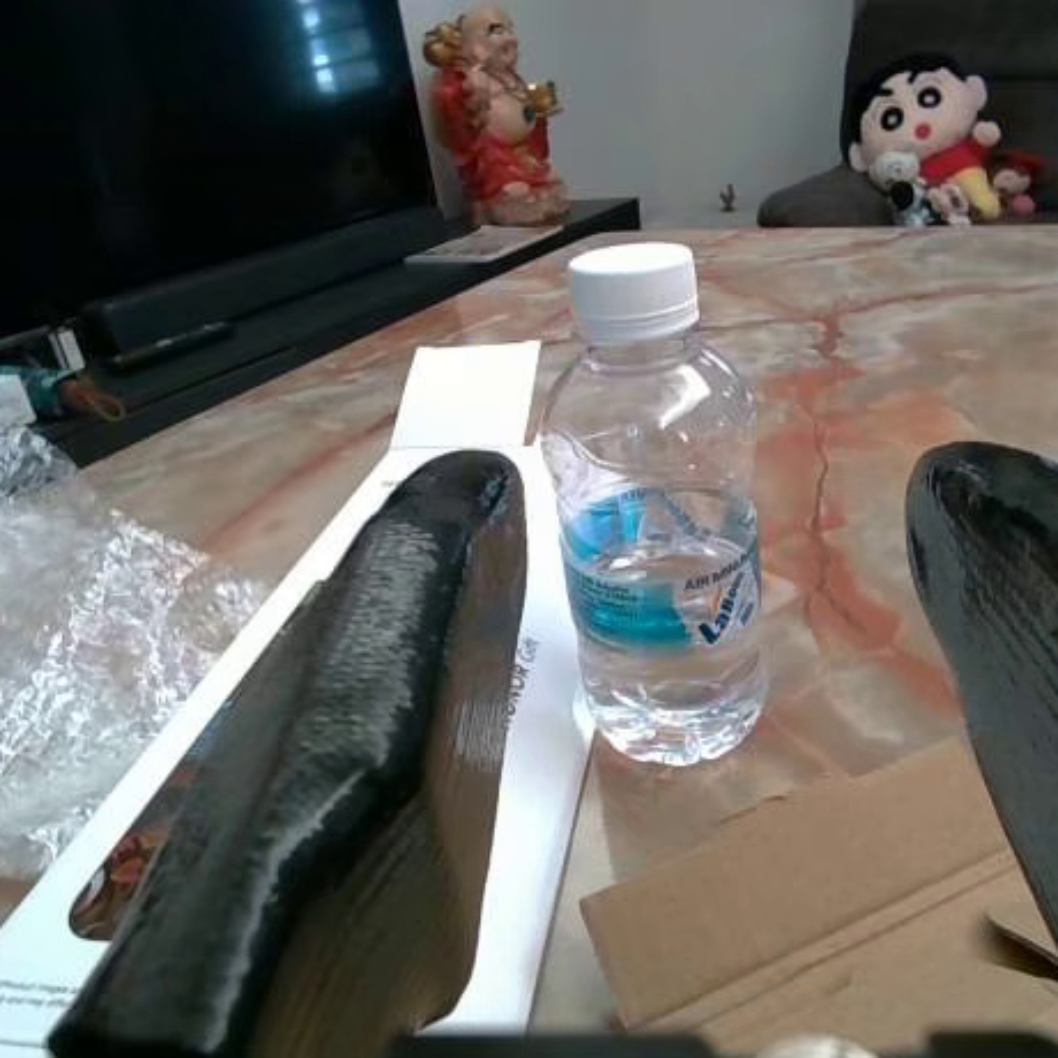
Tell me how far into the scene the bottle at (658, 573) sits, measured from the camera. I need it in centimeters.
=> 22.9
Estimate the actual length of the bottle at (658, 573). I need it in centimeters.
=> 13.7
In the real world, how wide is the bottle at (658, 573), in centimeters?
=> 4.9
